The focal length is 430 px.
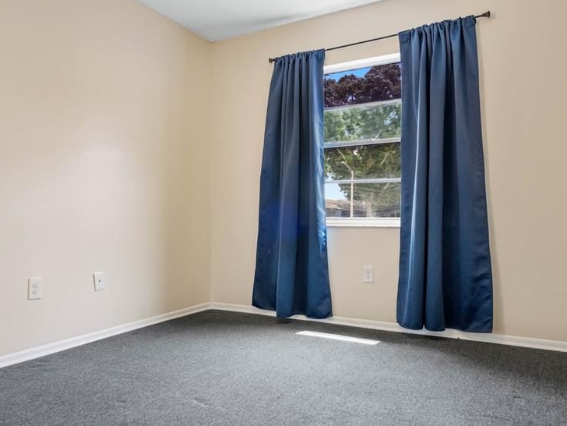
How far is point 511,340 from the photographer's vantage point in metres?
2.61

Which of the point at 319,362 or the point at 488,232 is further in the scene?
the point at 488,232

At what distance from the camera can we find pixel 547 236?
2.55 metres

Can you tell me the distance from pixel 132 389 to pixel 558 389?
1.88 meters

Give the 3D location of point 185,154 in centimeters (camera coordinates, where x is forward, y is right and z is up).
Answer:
(351, -80, 48)

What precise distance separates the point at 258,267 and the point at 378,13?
2083mm

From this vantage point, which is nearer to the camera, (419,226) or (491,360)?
(491,360)

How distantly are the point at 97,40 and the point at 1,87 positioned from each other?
2.46ft

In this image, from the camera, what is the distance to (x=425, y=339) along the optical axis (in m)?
2.69

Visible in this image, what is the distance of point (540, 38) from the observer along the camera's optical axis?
102 inches

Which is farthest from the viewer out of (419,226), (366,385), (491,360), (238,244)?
(238,244)

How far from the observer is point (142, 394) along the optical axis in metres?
1.82

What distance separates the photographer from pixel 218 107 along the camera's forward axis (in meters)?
3.76

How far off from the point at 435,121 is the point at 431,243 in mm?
779

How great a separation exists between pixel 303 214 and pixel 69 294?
65.2 inches

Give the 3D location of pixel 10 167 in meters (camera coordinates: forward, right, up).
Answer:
(2.28, -1.45, 0.24)

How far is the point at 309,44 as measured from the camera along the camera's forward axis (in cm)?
336

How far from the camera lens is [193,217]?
3564 millimetres

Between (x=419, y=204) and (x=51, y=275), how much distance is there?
227cm

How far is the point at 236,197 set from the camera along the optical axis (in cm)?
364

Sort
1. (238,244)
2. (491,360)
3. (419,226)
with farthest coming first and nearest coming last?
(238,244)
(419,226)
(491,360)

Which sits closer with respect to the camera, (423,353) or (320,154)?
(423,353)

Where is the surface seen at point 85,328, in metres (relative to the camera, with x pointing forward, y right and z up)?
(2.65, -1.23, -0.72)
